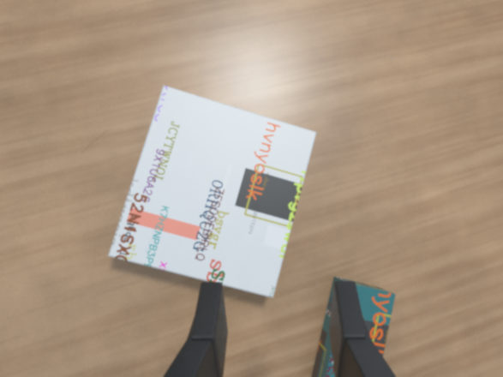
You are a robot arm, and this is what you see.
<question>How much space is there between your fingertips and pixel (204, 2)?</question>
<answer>205 mm</answer>
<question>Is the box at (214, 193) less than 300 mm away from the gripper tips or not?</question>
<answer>yep</answer>
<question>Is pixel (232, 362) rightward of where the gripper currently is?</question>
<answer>nope</answer>
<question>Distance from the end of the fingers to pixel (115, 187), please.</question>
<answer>151 mm</answer>
